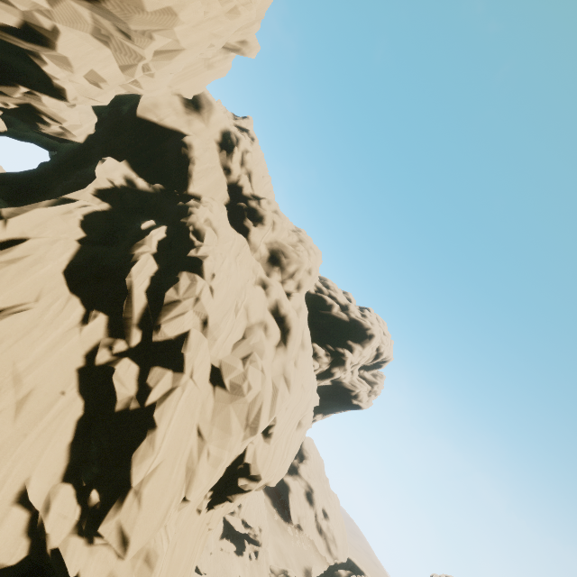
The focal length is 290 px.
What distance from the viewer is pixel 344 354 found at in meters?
41.2

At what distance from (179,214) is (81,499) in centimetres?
1730

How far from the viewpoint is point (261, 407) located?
59.9ft

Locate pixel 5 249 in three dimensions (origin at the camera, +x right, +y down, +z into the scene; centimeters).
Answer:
(-1224, -170, 1249)

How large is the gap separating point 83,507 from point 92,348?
6382mm

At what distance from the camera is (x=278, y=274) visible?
28.6 meters

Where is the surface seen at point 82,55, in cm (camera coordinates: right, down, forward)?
(-1029, -1164, 1441)

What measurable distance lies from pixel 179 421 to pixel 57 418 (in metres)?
4.98

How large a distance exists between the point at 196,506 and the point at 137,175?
78.3 feet

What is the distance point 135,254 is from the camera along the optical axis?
16.6 metres

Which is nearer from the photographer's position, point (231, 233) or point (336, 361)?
point (231, 233)

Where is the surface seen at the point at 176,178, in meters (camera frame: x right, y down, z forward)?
(-9.76, -9.61, 25.09)

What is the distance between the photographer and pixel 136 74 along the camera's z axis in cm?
1683

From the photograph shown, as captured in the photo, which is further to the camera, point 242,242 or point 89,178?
point 242,242

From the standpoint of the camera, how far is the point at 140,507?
38.0 feet

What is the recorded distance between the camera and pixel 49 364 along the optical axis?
12.1 m

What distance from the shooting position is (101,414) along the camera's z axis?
1308 centimetres

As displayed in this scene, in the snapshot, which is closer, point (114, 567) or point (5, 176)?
point (114, 567)

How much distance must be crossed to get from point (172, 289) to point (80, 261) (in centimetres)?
469

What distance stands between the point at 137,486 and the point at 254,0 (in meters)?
23.1

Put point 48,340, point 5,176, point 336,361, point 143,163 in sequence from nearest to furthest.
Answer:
point 48,340, point 5,176, point 143,163, point 336,361

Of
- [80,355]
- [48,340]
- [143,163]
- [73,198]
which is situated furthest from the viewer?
[143,163]

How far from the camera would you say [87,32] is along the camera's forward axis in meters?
13.7
